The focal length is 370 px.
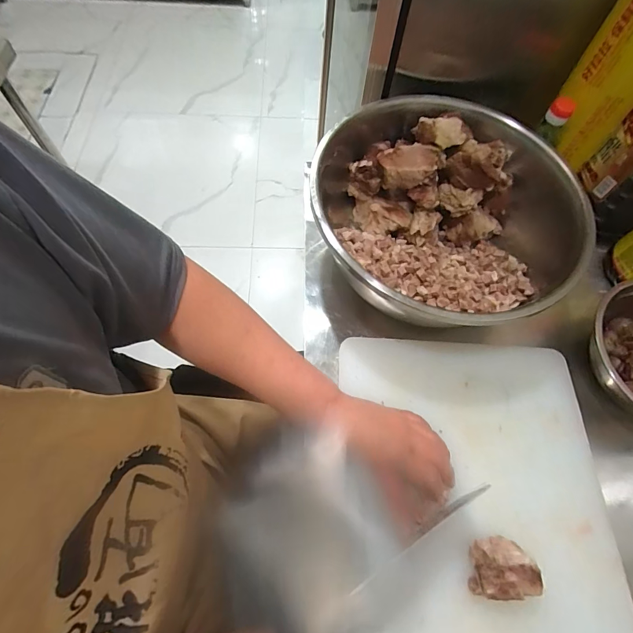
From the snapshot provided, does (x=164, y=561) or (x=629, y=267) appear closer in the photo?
(x=164, y=561)

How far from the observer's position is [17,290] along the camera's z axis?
196 millimetres

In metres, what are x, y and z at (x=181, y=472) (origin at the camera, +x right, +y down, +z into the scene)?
(-0.113, 0.131, 0.315)

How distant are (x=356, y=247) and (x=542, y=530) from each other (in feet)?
1.283

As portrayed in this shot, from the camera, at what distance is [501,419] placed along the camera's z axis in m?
0.457

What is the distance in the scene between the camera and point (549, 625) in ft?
1.224

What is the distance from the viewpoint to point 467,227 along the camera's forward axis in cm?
55.6

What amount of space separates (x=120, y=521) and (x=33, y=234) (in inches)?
8.07

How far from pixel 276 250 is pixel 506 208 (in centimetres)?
110.8

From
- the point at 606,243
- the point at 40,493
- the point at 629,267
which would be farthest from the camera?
the point at 606,243

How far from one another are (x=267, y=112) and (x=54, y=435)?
2.099 metres

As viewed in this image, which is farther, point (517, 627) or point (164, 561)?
point (517, 627)

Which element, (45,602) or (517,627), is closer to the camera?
(45,602)

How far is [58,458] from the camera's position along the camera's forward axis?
21.0cm

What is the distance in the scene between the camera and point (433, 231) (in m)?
0.541

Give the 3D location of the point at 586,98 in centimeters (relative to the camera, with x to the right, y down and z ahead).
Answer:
(34.1, -27.6, 47.3)

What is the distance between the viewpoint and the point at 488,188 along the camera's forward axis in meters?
0.545

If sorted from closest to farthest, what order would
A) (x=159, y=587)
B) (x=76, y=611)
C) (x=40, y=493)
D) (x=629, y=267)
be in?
(x=40, y=493) → (x=76, y=611) → (x=159, y=587) → (x=629, y=267)

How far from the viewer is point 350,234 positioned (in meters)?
0.527

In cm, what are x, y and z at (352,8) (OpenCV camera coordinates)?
(20.9, -178.1, 217.0)

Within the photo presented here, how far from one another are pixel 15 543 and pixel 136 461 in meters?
0.093

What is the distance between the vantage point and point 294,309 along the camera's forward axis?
1.593 metres

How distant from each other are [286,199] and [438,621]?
1651 millimetres
